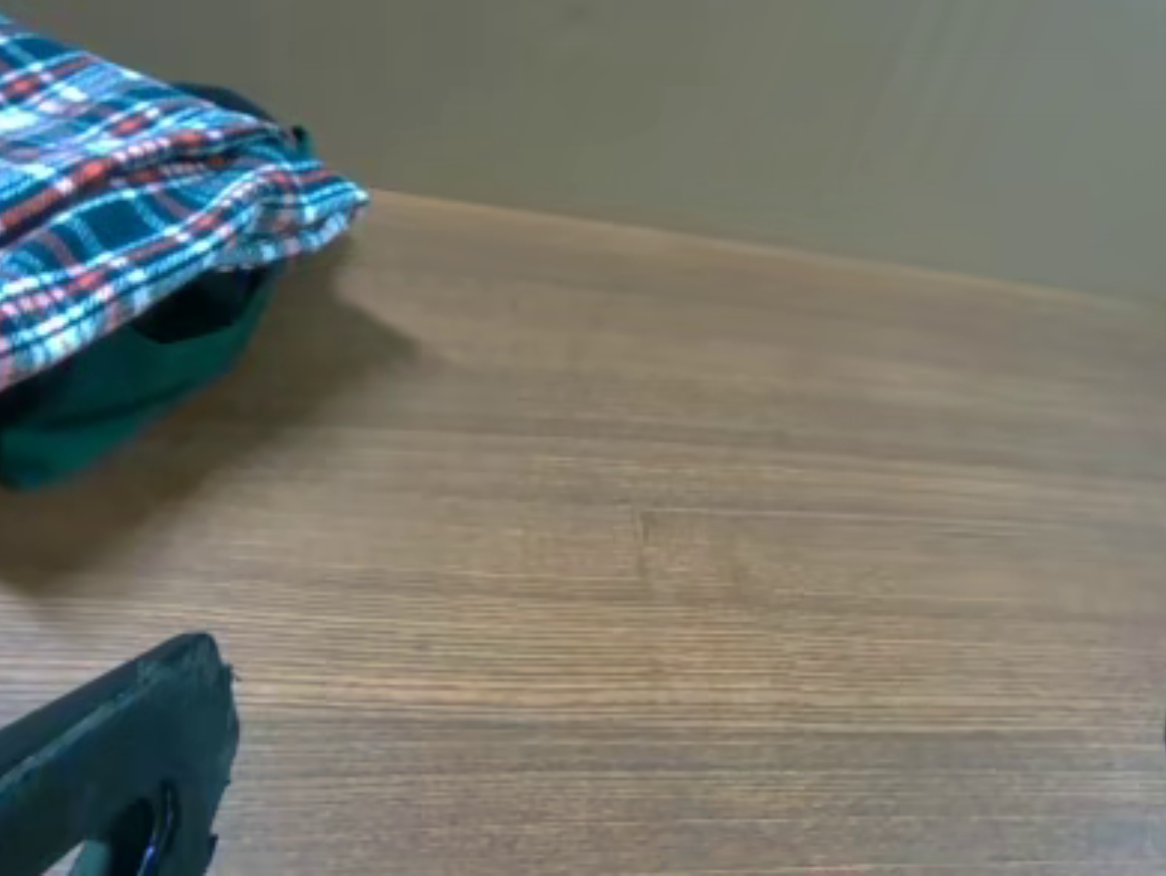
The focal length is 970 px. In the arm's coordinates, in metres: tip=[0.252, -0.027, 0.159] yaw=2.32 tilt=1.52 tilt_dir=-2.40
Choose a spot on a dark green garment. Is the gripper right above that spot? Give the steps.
Dark green garment: at (34, 438)
Going straight down, the gripper lands: below the picture
Error right in the picture ≈ -0.197 m
Error up in the picture ≈ 0.197 m
Picture right, in the arm's axes = (cos(yaw), sin(yaw)) = (cos(2.32), sin(2.32)) = (-0.681, 0.732)
Picture up, in the arm's axes = (-sin(yaw), cos(yaw)) = (-0.732, -0.681)
Move = error right × picture right + error up × picture up = -0.197 × (-0.681, 0.732) + 0.197 × (-0.732, -0.681) = (-0.010, -0.278) m
Target = tip + move = (0.252, -0.027) + (-0.010, -0.278) = (0.242, -0.305) m
Length of the move = √((-0.010)² + (-0.278)²) = 0.278 m
Lined up (within 0.02 m)? 0.278 ≥ 0.02, so no
